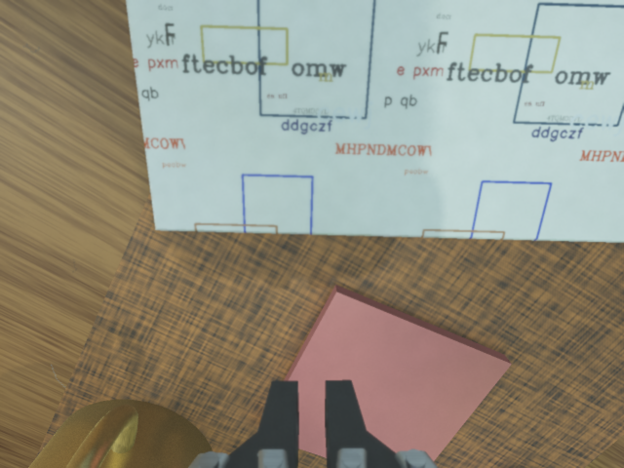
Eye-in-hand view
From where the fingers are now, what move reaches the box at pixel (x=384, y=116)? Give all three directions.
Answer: right 2 cm, up 9 cm, forward 1 cm
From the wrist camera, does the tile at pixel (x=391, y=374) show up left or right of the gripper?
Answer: right
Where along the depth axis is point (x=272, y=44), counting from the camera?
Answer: 9 cm
